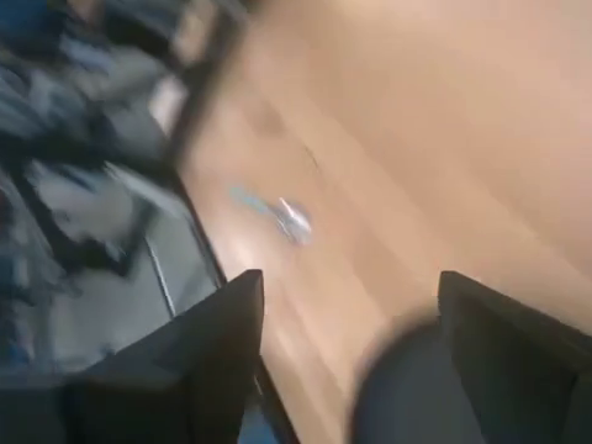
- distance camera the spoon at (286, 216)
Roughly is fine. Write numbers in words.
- forty-seven centimetres
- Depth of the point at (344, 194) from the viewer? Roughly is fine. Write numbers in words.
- forty centimetres
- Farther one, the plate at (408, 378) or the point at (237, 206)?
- the point at (237, 206)
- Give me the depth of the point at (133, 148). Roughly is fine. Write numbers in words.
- seventy-two centimetres
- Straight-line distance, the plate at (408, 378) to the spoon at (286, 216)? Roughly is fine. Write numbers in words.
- twenty-two centimetres
